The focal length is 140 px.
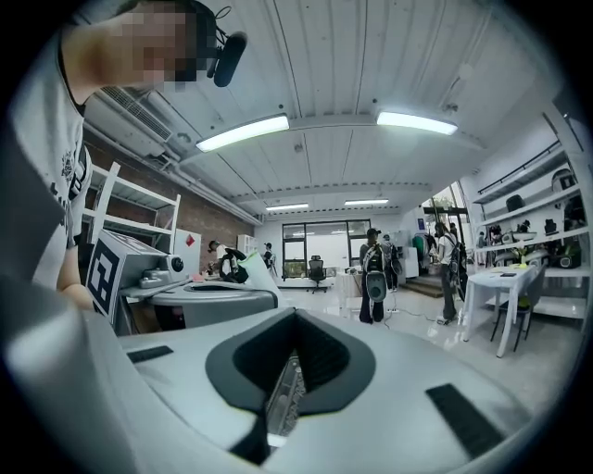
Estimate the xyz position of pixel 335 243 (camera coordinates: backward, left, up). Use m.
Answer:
(-3.961, -1.166, -0.268)

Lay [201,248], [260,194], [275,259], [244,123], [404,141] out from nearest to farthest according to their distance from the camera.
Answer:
1. [244,123]
2. [404,141]
3. [201,248]
4. [260,194]
5. [275,259]

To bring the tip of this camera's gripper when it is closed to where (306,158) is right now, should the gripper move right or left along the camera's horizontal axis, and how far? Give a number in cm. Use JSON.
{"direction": "right", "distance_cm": 17.7}

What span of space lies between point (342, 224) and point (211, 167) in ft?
11.624

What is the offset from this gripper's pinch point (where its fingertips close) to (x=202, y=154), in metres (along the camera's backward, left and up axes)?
(-1.476, 1.295, 1.182)

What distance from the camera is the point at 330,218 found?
13.459 ft

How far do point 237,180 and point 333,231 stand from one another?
2.857 m

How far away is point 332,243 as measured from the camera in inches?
156.38

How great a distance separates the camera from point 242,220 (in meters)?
4.054

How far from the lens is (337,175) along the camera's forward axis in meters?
2.536

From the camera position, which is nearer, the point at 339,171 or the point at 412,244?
the point at 339,171

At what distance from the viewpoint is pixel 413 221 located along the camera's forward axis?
3695 millimetres

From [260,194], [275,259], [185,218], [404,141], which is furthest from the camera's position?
[275,259]

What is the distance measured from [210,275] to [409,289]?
4680 mm

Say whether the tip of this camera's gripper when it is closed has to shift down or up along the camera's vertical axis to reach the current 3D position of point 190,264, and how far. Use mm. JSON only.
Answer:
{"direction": "down", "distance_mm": 362}

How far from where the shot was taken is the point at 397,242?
3.629 metres

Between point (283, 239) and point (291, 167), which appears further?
point (283, 239)

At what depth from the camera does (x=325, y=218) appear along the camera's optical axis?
160.75 inches

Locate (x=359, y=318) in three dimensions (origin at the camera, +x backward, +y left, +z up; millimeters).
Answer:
(-1855, -990, -1300)

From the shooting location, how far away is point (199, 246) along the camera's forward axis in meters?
1.862

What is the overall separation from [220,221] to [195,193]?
0.919 meters

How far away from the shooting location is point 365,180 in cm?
267.1

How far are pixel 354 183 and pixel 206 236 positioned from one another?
3.367m

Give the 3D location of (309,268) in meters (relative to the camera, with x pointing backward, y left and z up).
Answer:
(-3.976, -0.413, -0.995)

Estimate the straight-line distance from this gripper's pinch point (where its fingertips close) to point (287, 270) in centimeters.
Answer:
401.7

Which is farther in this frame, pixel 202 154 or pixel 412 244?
pixel 412 244

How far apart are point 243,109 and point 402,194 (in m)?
3.813
